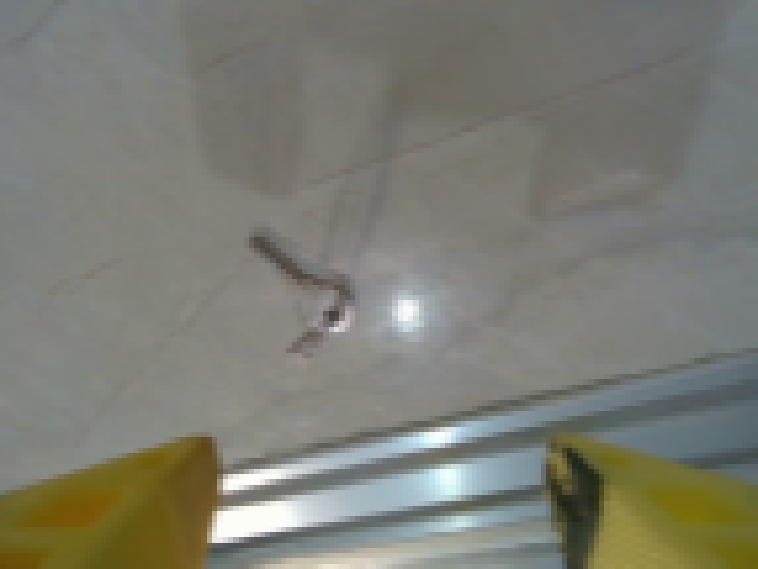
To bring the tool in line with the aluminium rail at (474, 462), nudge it right.
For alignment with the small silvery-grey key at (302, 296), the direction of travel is left.
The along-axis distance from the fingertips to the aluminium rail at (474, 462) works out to 60 mm.
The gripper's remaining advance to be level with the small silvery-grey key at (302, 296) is 64 mm.
